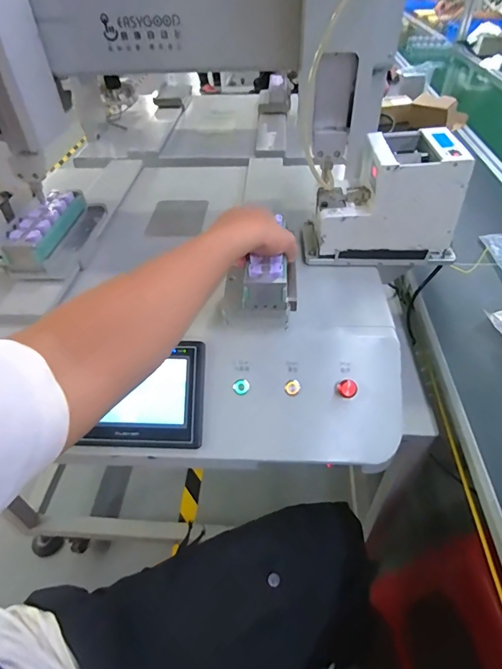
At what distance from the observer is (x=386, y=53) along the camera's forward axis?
1.941 ft

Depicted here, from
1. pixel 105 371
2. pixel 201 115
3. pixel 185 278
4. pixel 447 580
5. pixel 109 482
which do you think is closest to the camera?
pixel 105 371

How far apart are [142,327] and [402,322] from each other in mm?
607

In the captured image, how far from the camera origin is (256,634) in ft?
1.575

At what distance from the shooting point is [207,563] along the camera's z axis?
518 millimetres

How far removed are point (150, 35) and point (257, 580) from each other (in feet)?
2.548

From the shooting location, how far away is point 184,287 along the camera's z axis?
1.291 feet

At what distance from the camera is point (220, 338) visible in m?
0.561

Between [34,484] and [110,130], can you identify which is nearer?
[34,484]

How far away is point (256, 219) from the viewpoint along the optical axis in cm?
45.2

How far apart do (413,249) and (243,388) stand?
1.160ft

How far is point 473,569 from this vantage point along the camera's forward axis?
29.98 inches

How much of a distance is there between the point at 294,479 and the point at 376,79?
3.119 feet

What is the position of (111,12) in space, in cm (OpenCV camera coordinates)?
(-20.2, -46.6, 58.2)

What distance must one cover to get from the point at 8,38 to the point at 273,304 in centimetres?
50.4

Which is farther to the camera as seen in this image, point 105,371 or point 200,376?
point 200,376

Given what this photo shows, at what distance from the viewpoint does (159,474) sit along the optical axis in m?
1.261

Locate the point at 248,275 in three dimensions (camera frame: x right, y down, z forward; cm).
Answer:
(-0.3, -7.7, 51.9)

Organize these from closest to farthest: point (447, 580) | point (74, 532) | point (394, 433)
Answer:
point (394, 433)
point (447, 580)
point (74, 532)

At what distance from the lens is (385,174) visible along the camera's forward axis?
564mm

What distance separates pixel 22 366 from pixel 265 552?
16.35 inches

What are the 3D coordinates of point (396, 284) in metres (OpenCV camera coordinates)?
(0.311, -0.106, 0.857)

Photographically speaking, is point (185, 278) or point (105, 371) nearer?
point (105, 371)
